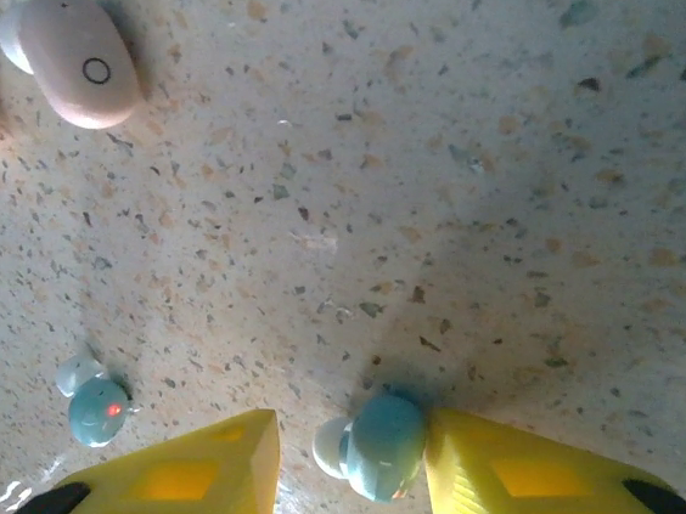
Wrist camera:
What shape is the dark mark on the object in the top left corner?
A ring, or circle outline
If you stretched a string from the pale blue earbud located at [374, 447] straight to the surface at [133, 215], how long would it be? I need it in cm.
6.9
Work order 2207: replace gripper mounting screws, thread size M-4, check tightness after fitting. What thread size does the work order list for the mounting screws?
M-4
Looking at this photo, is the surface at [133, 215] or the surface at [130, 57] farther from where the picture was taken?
surface at [133, 215]
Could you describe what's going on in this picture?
A yellow two-fingered gripper is reaching over a pale speckled surface, with a small blue and white item between its fingers. A similar blue and white item, with a red light showing on it, lies to the left. A pale pinkish rounded object with a dark ring mark sits in the upper left corner.
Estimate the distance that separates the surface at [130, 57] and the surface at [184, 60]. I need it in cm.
0.9
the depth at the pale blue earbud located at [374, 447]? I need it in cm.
8.4
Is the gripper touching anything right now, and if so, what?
A small blue and white earbud-like item
